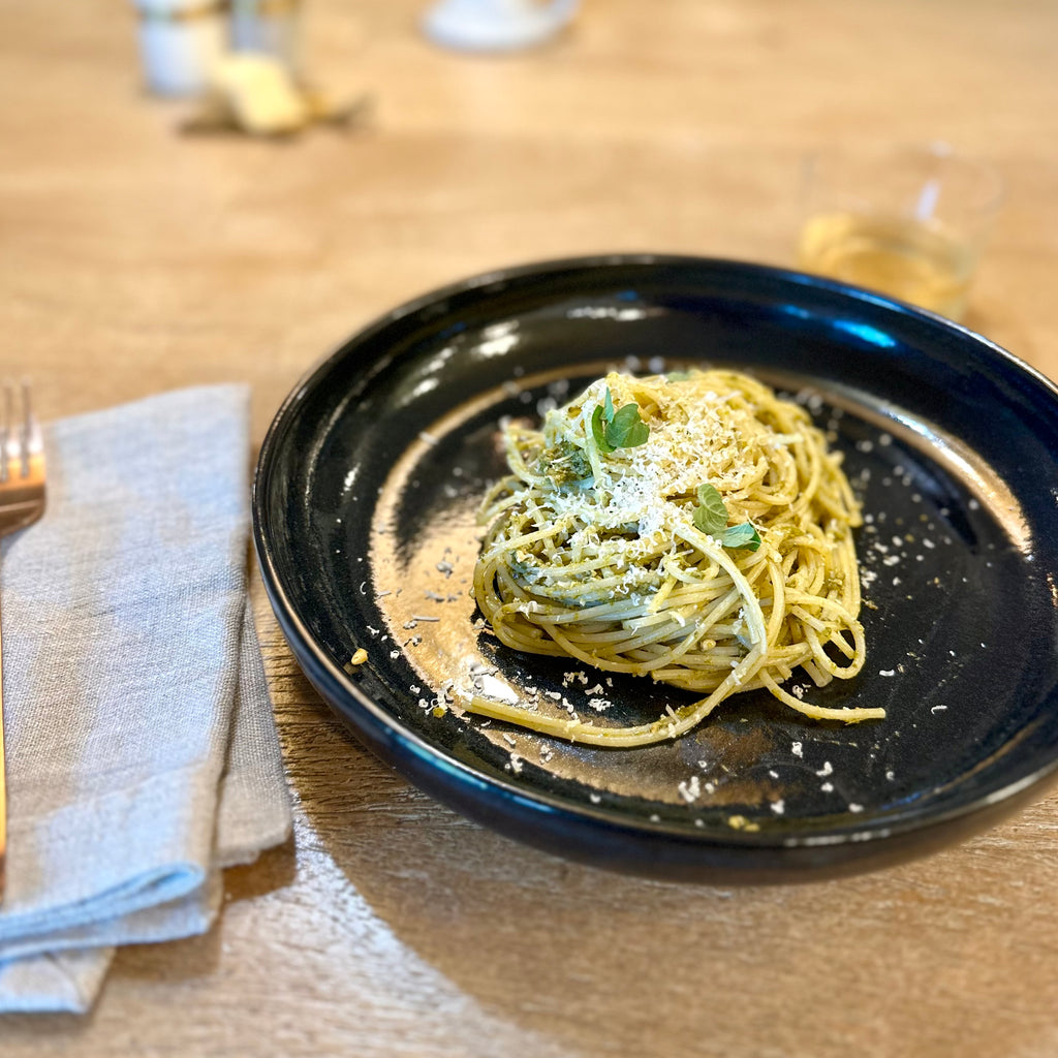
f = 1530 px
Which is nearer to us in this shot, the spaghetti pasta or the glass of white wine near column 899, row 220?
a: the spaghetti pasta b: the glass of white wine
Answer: a
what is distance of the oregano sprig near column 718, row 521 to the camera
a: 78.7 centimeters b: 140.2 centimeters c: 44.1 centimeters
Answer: c
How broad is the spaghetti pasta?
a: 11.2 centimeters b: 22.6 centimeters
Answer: a
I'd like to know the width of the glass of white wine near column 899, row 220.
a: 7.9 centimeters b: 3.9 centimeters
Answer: a
